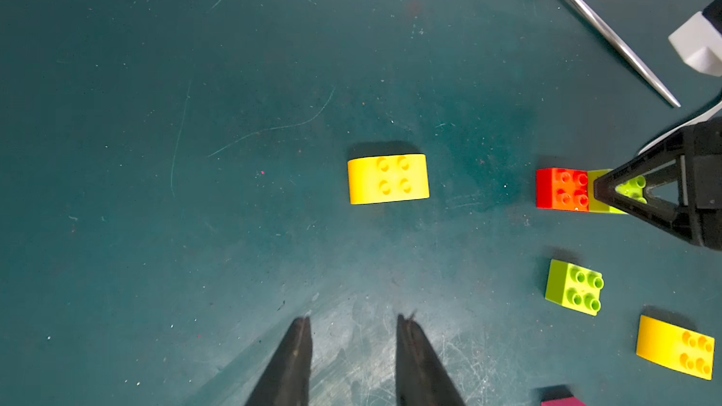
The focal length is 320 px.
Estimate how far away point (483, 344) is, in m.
0.25
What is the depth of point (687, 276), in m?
0.29
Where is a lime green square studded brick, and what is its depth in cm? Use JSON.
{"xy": [574, 283], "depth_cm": 25.3}
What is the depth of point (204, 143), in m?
0.24
